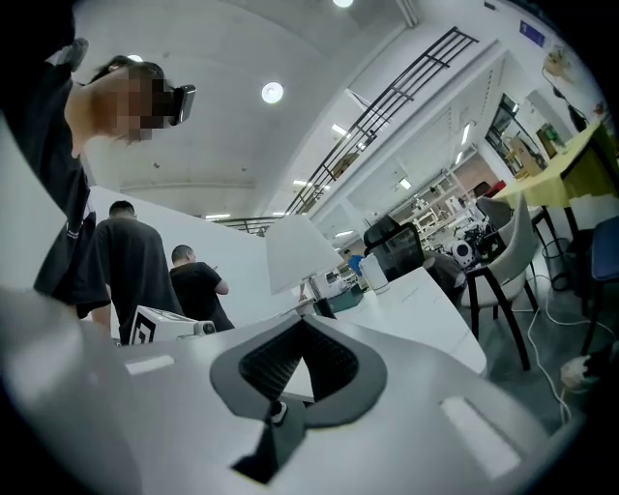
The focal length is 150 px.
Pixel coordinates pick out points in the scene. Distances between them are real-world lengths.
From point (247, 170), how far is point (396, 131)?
450.2 cm

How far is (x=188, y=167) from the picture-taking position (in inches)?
135.90

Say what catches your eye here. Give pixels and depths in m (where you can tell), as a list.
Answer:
- chair [502,260]
- shade [304,252]: 0.324 m

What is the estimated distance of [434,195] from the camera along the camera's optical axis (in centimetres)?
212.7

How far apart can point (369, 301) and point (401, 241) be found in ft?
2.35

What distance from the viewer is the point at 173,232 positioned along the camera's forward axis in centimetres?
172.6

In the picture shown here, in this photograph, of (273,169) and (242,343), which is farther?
(273,169)

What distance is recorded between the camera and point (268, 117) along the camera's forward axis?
3.13 meters

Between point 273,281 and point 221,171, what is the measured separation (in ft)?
17.44

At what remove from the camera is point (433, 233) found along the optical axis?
2341 millimetres

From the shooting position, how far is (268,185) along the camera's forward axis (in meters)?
5.42

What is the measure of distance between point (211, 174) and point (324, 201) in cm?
383.2

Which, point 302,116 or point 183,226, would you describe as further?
point 302,116

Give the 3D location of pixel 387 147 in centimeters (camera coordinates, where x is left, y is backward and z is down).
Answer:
(-161.7, -239.5, -195.3)

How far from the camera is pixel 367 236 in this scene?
1.30m

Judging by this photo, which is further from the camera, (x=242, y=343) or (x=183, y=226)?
(x=183, y=226)

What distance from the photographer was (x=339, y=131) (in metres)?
3.83

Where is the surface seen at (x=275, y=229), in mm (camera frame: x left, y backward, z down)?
(82, -372, -39)
